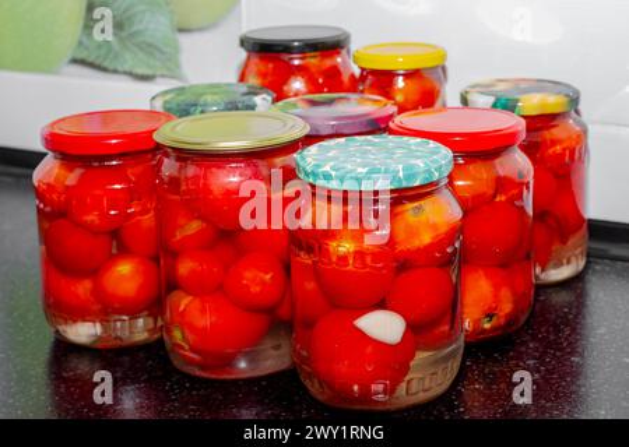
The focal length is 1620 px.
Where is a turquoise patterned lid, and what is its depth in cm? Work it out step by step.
Position in the image: (373, 162)
Edge pixels: (297, 165), (452, 161)
Span in the image = √((452 - 297)² + (165 - 161)²) = 155 px
Real span ≈ 8.7 cm
Distance from the camera = focal length · real span / span in the image = 1620 · 8.7 / 155 = 90.9 cm
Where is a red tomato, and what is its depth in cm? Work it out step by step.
Position in the image: (358, 358)
Edge pixels: (312, 337), (403, 379)
Span in the image = √((403 - 312)² + (379 - 337)²) = 100 px
Real span ≈ 5.7 cm
Distance from the camera = focal length · real span / span in the image = 1620 · 5.7 / 100 = 92.3 cm
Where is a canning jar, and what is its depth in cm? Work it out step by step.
Position in the image: (378, 273)
Edge pixels: (378, 136), (378, 407)
Span in the image = 407 - 136 = 271 px
Real span ≈ 15.5 cm
Distance from the camera = focal length · real span / span in the image = 1620 · 15.5 / 271 = 92.7 cm
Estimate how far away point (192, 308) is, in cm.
97.9
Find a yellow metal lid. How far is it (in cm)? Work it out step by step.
Position in the image: (232, 132)
Edge pixels: (154, 136), (308, 127)
Span in the image = √((308 - 154)² + (136 - 127)²) = 154 px
Real span ≈ 9.2 cm
Distance from the camera = focal length · real span / span in the image = 1620 · 9.2 / 154 = 96.8 cm
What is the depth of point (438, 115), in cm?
103.6
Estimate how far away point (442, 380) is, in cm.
95.7
